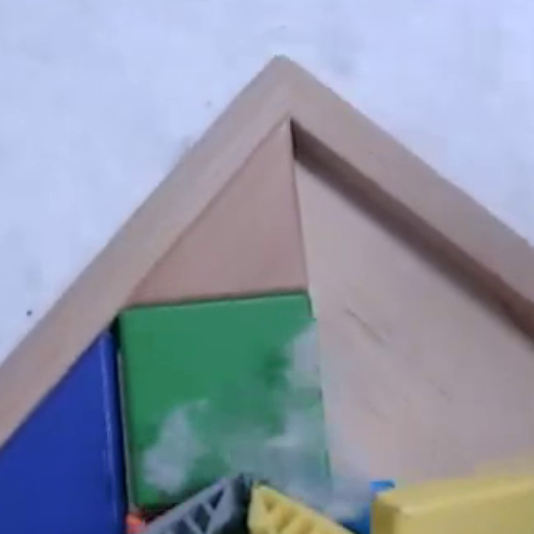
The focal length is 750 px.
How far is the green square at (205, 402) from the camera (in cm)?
13.0
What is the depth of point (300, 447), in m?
0.131
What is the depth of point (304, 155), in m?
0.139
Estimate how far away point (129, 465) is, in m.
0.130
